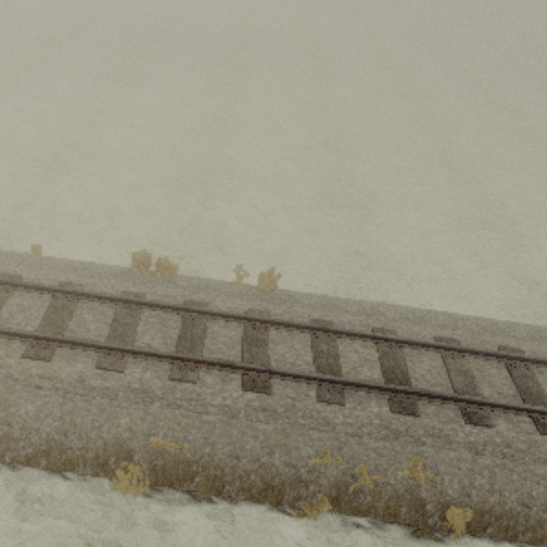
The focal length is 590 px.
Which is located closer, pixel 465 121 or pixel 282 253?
pixel 282 253

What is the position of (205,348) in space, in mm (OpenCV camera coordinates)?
(-1432, 1514, 11879)

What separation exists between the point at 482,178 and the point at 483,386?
15402 millimetres

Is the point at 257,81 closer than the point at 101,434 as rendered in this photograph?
No

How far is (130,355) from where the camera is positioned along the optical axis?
11.2 m

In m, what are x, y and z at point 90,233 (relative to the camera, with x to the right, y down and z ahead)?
(-5.53, -1.22, 16.97)

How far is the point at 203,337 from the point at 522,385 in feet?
21.7

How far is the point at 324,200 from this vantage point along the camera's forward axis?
70.7 feet

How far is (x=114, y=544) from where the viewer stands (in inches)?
373

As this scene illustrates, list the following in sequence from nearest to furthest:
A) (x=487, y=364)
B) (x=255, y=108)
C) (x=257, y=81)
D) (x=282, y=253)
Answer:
(x=487, y=364), (x=282, y=253), (x=255, y=108), (x=257, y=81)

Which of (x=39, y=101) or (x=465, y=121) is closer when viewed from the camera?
(x=39, y=101)

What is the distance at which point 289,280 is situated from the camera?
55.2ft

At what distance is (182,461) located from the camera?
9.90m

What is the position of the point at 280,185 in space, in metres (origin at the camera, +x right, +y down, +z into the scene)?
(0.17, -3.31, 21.95)

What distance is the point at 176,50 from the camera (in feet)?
111

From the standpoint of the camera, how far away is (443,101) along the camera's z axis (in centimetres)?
3415

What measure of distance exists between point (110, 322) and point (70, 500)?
361 centimetres

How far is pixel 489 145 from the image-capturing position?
96.4 ft

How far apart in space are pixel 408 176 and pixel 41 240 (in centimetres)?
1515

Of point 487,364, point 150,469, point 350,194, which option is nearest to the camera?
point 150,469

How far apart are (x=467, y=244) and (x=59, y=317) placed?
1417cm

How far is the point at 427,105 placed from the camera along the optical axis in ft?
108
